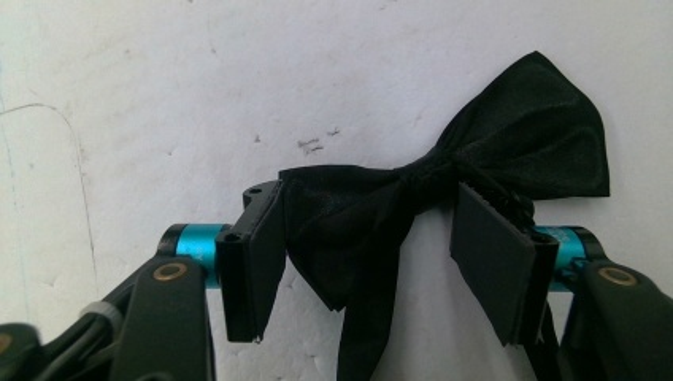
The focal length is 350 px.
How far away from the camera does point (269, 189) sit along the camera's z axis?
9.2cm

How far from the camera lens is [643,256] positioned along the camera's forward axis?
4.04 inches

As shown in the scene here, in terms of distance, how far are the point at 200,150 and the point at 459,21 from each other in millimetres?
107

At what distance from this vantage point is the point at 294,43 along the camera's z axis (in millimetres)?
131

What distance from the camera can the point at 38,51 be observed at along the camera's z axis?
15.8 centimetres

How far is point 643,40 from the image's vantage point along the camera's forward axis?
10.7cm

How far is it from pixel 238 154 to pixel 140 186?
0.04 metres

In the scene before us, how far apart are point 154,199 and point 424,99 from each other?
11.2cm

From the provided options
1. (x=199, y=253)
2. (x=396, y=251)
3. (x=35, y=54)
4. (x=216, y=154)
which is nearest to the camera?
(x=199, y=253)

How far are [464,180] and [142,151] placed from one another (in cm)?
12.6

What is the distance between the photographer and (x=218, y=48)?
0.14 meters

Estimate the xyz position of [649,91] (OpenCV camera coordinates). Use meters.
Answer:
(0.097, -0.031, 0.106)

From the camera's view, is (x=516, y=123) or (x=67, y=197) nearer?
(x=516, y=123)

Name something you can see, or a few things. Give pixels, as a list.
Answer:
- bow tie (445, 186)

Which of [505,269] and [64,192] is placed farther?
[64,192]

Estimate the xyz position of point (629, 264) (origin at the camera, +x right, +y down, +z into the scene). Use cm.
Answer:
(8.8, 2.2, 10.3)

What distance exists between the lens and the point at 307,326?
0.12 metres

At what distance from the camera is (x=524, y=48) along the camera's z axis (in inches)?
4.50
